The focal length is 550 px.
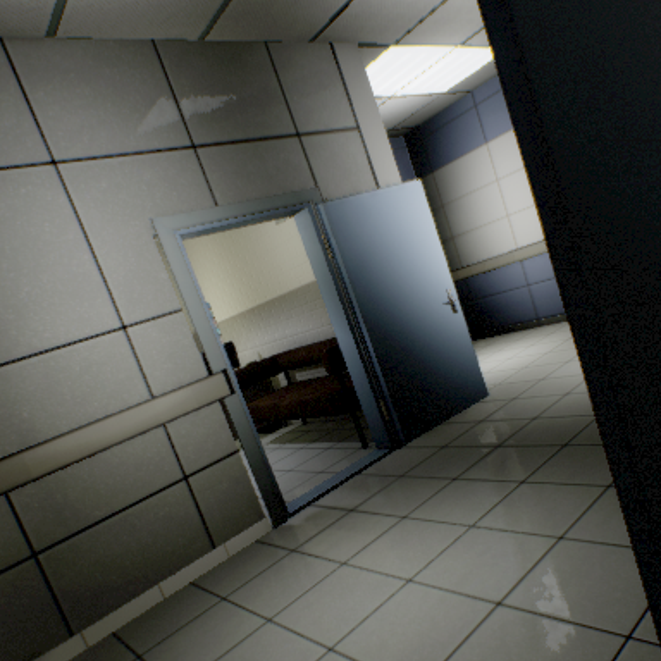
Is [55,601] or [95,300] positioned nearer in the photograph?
[55,601]

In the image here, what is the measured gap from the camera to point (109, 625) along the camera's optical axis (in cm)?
298

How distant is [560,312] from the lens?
7564 mm

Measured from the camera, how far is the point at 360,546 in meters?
2.96

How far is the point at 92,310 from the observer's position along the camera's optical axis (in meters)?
3.30

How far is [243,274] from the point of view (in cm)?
702

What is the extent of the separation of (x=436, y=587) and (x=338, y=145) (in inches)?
141

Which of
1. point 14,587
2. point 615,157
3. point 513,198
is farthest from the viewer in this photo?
point 513,198

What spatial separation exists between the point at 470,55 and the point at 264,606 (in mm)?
5982

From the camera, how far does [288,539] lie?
3.41 m

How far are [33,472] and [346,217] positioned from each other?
2.83 m

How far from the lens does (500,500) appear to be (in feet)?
9.59

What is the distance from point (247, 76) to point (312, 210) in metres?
1.04

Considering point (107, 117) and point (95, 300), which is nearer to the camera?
point (95, 300)

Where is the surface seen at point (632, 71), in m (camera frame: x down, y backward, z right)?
(-0.31, -0.69, 0.36)

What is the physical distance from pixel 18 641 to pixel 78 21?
3.43 metres

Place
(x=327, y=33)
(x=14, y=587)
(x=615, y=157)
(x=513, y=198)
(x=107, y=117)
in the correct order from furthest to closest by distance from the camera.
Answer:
(x=513, y=198) > (x=327, y=33) > (x=107, y=117) > (x=14, y=587) > (x=615, y=157)

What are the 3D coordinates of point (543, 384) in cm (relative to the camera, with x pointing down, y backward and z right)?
(50, -487, 191)

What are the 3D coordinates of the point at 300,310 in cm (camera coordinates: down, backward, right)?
(-19, -637, -34)

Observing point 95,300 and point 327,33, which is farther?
point 327,33

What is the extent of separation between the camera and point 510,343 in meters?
7.41

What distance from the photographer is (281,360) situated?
22.0ft

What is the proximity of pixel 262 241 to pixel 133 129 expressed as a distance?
2881 mm
